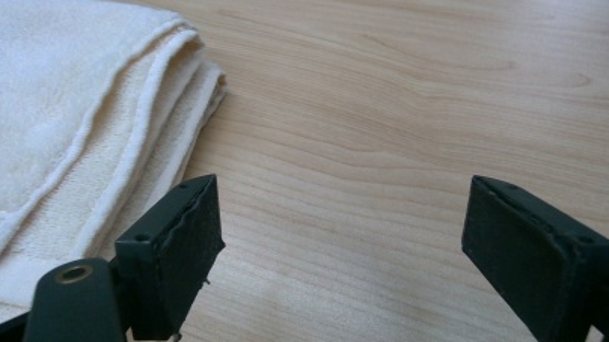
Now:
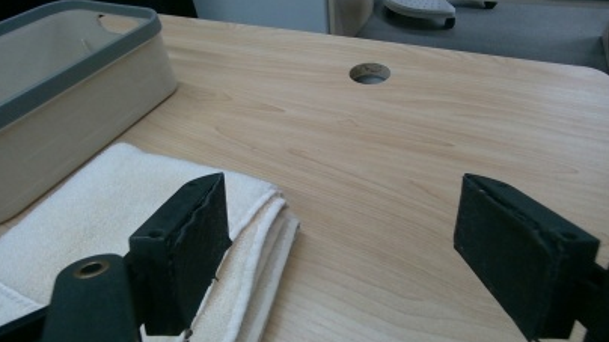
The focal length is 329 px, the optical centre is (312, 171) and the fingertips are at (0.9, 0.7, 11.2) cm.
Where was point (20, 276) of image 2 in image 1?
out of view
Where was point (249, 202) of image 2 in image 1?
[144, 30]
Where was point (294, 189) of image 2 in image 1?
[224, 50]
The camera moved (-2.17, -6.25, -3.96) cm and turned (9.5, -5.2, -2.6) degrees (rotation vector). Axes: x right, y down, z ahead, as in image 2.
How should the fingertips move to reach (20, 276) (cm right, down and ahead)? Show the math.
Same point in image 1: out of view, so can't triangulate
Estimated depth ≈ 18.3 cm
Right of the camera ≈ -16.4 cm
Down from the camera ≈ 5.9 cm
Offset = (right, down, depth) - fingertips = (-16.4, 5.9, 18.3) - (0.9, 0.7, 11.2) = (-17.3, 5.2, 7.1) cm
Is that point where the fingertips would close? no
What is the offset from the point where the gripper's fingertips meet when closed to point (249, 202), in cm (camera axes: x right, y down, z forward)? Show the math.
Same point in image 1: (144, 30)
Lens distortion: small
Corrected for the turn = (144, 30) rotated by (-9.5, 5.2, 2.6) degrees = (193, 89)
Disparity in y = 89 - 202 = -113 px
Pixels from centre = 89 - 171 = -82 px
Depth = (focal length × move down - pixels from centre × move ahead) / disparity = (329 × (-6.25) - (-82) × (-3.96)) / (-113) = (-2056.25 - 324.72) / (-113) = -2380.97 / (-113) = 21.1 cm
Right of the camera = (x - centre x) × depth / focal length = (249 - 312) × 21.1 / 329 = -4.0 cm
Down from the camera = (y - centre y) × depth / focal length = (202 - 171) × 21.1 / 329 = 2.0 cm
Offset = (right, down, depth) - fingertips = (-4.0, 2.0, 21.1) - (0.9, 0.7, 11.2) = (-4.9, 1.3, 9.9) cm
Is that point where the fingertips would close? no
